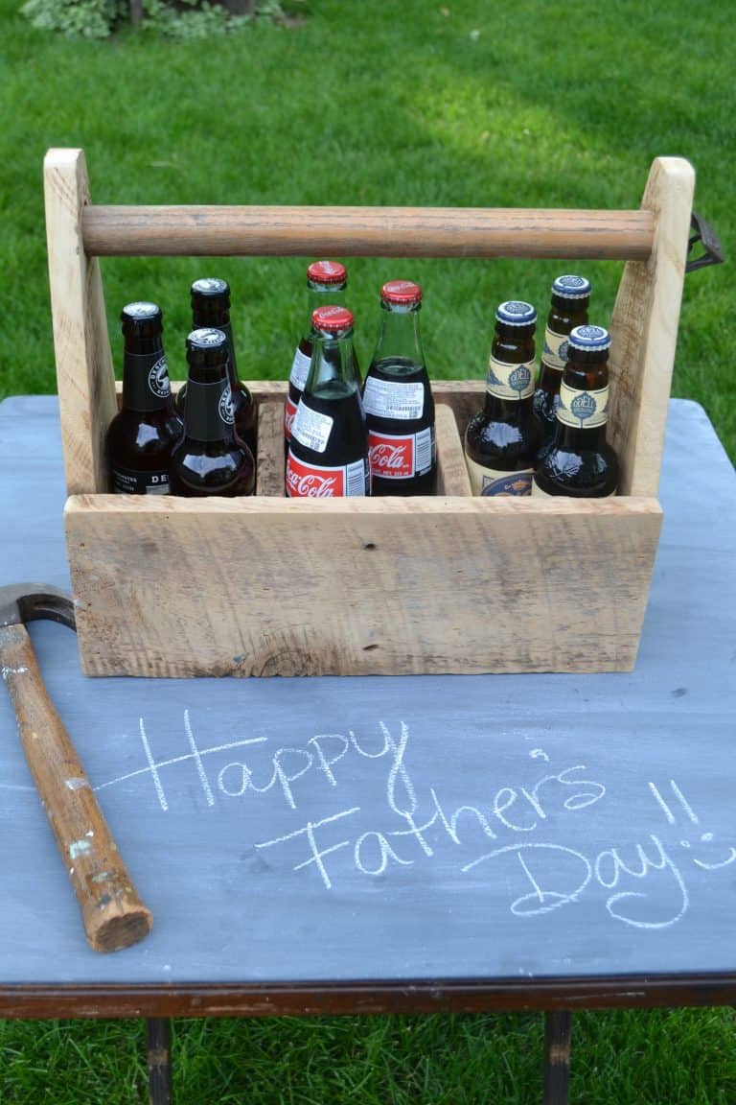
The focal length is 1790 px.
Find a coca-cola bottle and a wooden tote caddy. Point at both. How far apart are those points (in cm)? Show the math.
Coca-cola bottle: at (401, 399), depth ≈ 131.4 cm
Wooden tote caddy: at (388, 547), depth ≈ 121.8 cm
Gap in the image plane ≈ 10.9 cm
Depth gap = 131.4 − 121.8 = 9.6 cm
Total distance = √(gap in the image plane² + depth gap²) = √(10.9² + 9.6²) = 14.5 cm
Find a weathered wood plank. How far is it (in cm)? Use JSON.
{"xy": [357, 583], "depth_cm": 123.5}
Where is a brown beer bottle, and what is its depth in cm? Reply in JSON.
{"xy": [144, 409], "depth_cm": 131.4}
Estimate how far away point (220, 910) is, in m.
1.091
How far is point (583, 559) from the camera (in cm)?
123.6
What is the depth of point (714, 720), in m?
1.231
